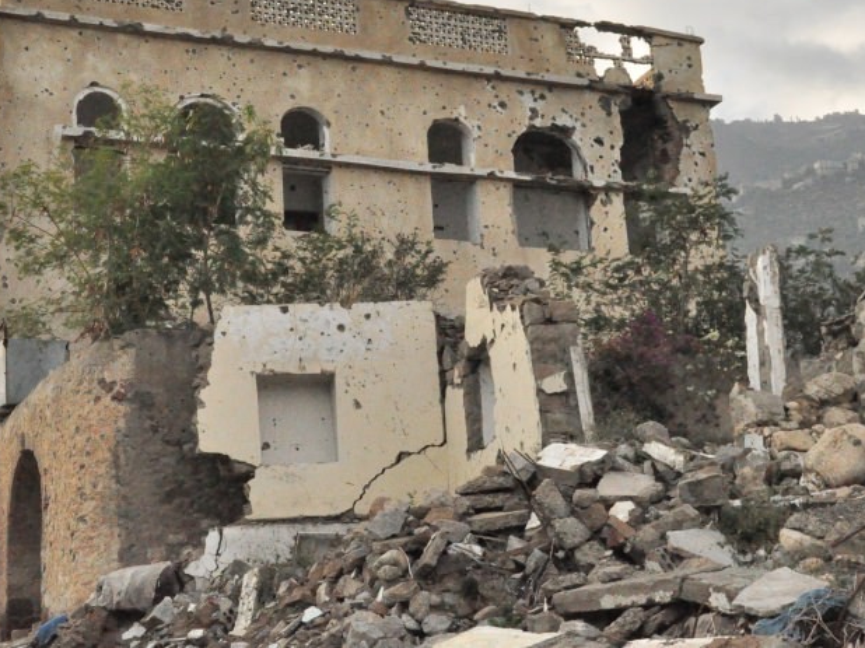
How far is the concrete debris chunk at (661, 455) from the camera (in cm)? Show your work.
Endpoints: (642, 445), (686, 466)
True size ≈ 40.2 cm
Size in the image = √((686 - 642)² + (466 - 445)²) = 49 px
Focal length ≈ 1690 px
Depth = focal length × true size / size in the image = 1690 × 40.2 / 49 = 1386.5 cm
